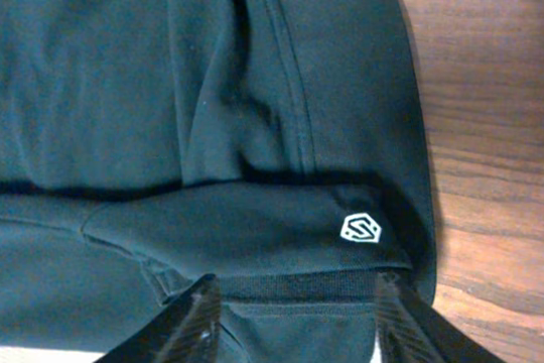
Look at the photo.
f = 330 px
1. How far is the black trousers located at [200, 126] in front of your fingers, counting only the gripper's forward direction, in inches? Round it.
roughly 4 in
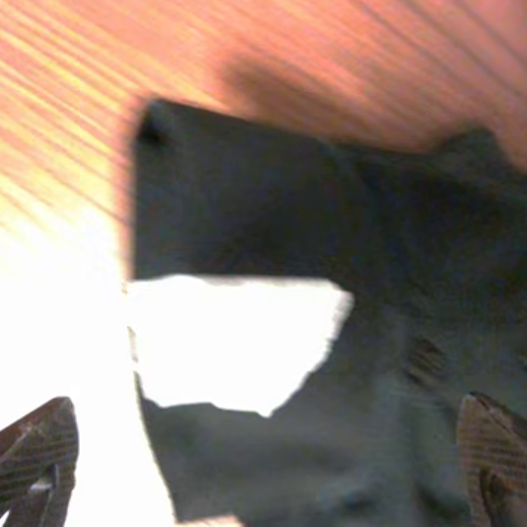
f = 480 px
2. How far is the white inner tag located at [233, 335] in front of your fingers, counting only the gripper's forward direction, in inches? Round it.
roughly 3 in
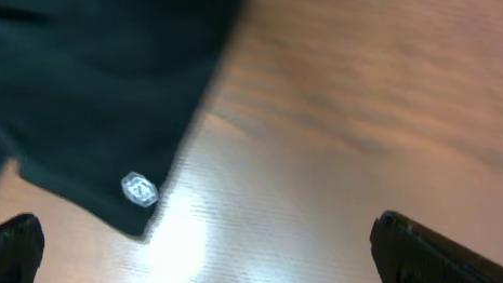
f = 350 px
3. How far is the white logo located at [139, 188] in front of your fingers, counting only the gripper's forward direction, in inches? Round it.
roughly 5 in
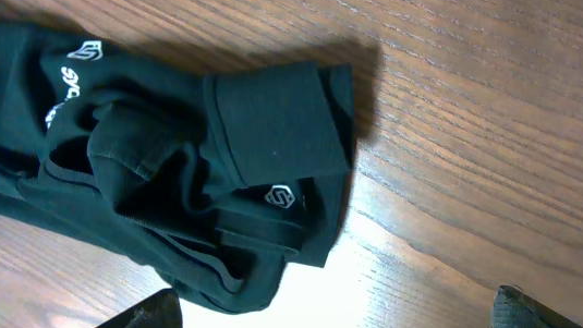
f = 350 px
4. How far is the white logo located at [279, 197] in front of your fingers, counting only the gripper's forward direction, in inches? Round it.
roughly 5 in
